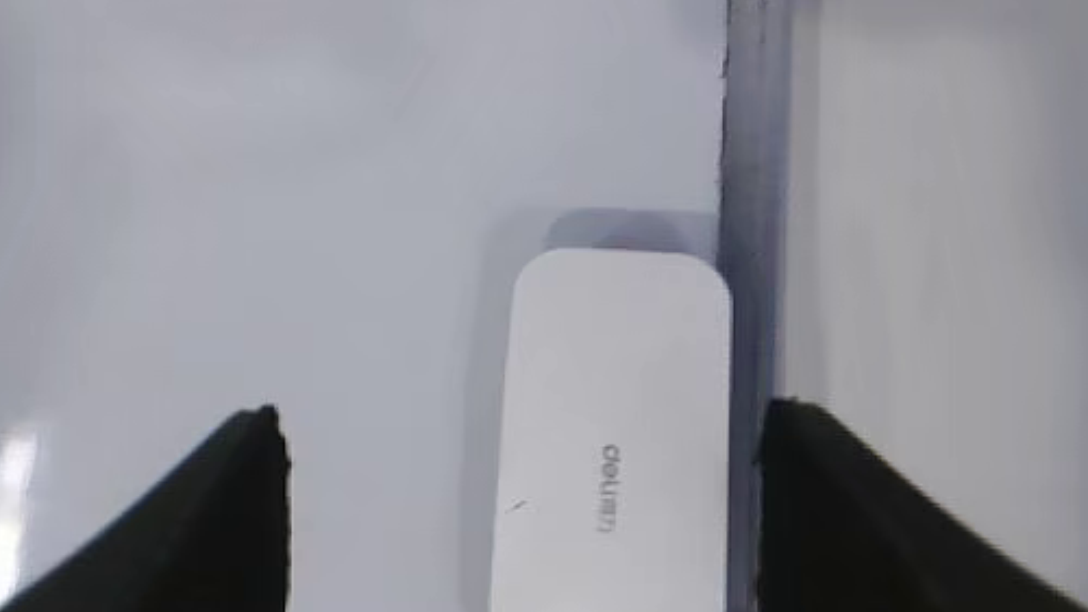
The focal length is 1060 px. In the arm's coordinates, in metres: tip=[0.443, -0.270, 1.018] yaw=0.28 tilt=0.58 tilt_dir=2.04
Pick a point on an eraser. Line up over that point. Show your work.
Eraser: at (610, 495)
Where the gripper would land: (582, 431)
Offset right in the picture ≈ 0.008 m
Offset up in the picture ≈ -0.017 m
Picture right, in the arm's axes = (cos(yaw), sin(yaw)) = (cos(0.28), sin(0.28)) = (0.961, 0.276)
Picture up, in the arm's axes = (-sin(yaw), cos(yaw)) = (-0.276, 0.961)
Move = offset right * picture right + offset up * picture up = 0.008 * (0.961, 0.276) + (-0.017) * (-0.276, 0.961) = (0.012, -0.014) m
Goal = tip + move = (0.443, -0.270) + (0.012, -0.014) = (0.455, -0.284) m
Distance to move = sqrt(0.012^2 + (-0.014)^2) = 0.018 m
Lined up before the move (within 0.02 m)? 0.018 < 0.02, so yes
